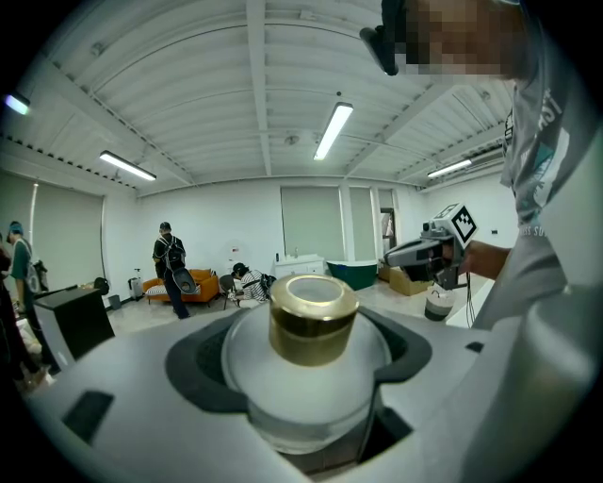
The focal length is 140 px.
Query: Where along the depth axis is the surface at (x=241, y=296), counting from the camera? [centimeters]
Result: roughly 198.2cm
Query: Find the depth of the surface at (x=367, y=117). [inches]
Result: roughly 60.4in
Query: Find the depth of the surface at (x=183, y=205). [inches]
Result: roughly 108.4in
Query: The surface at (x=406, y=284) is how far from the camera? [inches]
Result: roughly 89.2in
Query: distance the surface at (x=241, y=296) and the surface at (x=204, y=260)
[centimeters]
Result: roughly 164.1cm
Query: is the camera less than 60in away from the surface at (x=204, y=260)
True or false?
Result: false
